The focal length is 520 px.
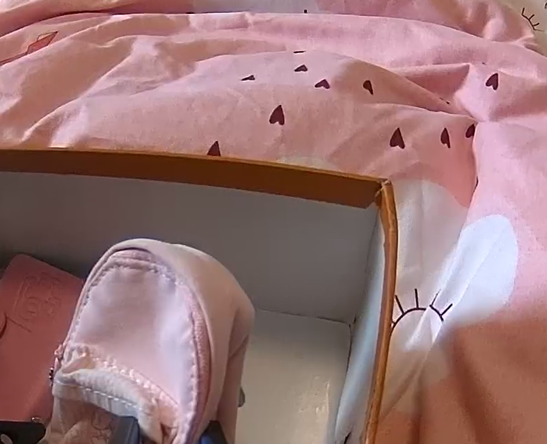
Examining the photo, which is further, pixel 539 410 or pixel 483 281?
pixel 483 281

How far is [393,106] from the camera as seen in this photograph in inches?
13.42

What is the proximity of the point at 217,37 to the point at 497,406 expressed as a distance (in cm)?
39.9

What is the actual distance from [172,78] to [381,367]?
317mm

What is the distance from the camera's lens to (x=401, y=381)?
266 mm

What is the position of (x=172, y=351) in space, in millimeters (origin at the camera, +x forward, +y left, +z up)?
(132, 26, -34)

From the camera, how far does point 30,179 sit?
9.29 inches

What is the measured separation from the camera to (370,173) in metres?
0.316

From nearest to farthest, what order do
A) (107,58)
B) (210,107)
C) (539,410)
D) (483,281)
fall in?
(539,410) → (483,281) → (210,107) → (107,58)

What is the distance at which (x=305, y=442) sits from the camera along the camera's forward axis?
0.245m

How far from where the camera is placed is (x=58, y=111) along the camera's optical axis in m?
0.358

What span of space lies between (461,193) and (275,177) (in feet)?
0.528

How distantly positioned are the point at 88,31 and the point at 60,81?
0.275 ft

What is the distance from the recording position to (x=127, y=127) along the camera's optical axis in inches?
13.14

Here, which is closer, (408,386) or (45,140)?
(408,386)

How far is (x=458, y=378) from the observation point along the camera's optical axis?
225 mm

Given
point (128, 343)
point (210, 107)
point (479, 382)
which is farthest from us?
point (210, 107)

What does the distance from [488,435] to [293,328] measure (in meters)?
0.126

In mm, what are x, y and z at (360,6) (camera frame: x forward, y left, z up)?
(481, -92, 213)

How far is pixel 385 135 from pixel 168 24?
284mm

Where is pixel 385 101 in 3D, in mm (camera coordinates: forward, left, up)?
(361, -81, 86)

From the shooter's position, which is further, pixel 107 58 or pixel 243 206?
pixel 107 58

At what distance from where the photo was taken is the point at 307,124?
0.323 m
